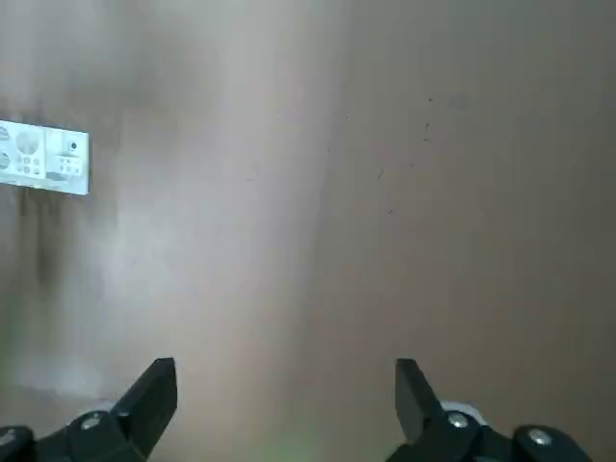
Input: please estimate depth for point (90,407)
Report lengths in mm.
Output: It's about 681 mm away.
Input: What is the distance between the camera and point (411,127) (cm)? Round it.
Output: 55 cm or so.
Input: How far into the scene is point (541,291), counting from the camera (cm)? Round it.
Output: About 58 cm from the camera.
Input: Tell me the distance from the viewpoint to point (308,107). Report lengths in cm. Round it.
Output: The camera is 56 cm from point (308,107).
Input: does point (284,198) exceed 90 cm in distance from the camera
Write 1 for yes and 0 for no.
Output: 0
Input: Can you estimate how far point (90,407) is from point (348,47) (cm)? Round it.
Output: Roughly 76 cm.
